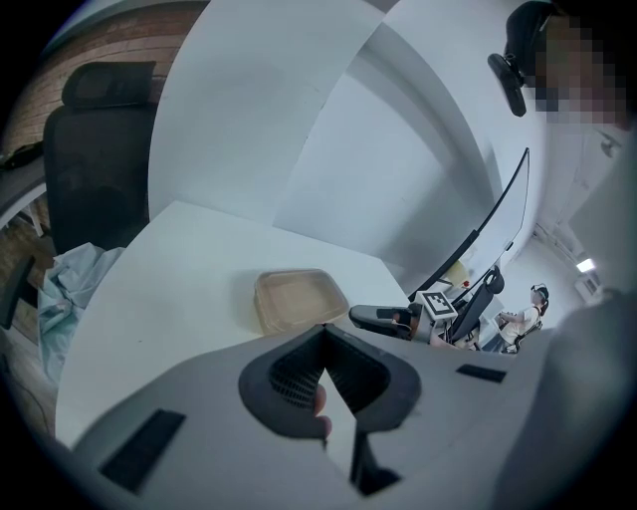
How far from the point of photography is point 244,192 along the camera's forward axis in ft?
1.175

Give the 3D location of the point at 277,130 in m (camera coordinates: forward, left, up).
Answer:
(0.283, 0.098, 0.281)

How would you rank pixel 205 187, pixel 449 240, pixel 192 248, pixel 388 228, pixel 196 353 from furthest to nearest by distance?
pixel 449 240 > pixel 388 228 > pixel 205 187 > pixel 192 248 > pixel 196 353

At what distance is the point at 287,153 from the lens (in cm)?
32.2

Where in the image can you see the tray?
(296, 298)

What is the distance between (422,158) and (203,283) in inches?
35.34

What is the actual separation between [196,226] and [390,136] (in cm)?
71.8

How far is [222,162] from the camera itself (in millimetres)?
296

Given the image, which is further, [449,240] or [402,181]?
[449,240]

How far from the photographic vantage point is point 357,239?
2.580ft

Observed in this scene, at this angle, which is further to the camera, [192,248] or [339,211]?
[339,211]

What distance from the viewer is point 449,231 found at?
0.919 metres

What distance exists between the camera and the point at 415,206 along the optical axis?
72.2cm

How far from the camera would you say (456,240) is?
1.014 meters

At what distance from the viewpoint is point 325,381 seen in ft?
0.605

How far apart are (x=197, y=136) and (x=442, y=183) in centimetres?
105.6

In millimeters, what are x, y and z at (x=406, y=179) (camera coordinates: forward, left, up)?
(613, -410, 347)

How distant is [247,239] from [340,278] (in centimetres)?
26.2
